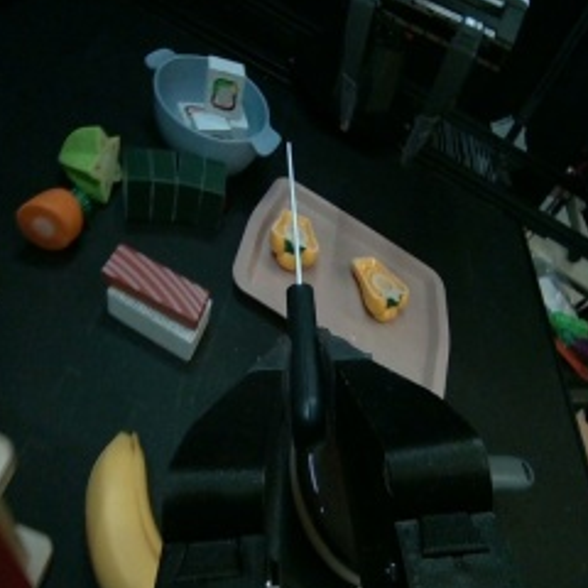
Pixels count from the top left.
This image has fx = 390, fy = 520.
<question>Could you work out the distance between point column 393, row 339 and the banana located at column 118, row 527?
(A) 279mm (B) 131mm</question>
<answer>(A) 279mm</answer>
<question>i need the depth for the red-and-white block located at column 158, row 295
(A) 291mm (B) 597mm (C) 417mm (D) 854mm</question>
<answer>(A) 291mm</answer>
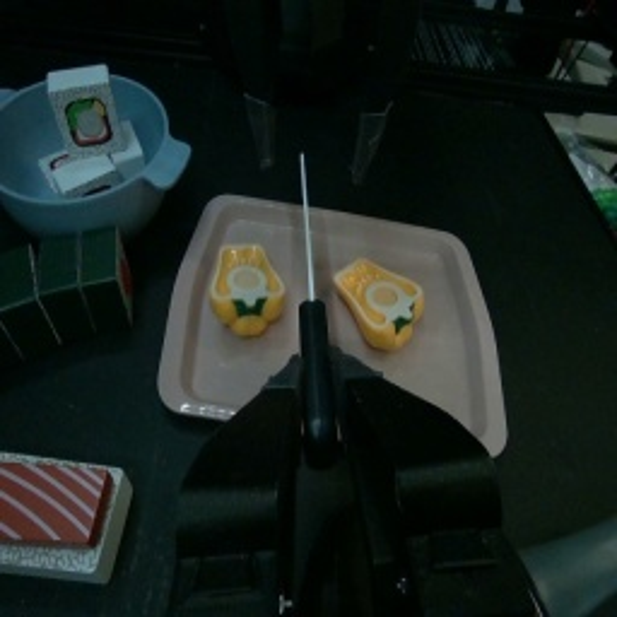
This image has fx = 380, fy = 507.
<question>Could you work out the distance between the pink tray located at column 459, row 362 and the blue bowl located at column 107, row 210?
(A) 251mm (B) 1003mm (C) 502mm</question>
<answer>(A) 251mm</answer>
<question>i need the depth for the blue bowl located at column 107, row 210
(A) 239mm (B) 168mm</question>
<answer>(A) 239mm</answer>
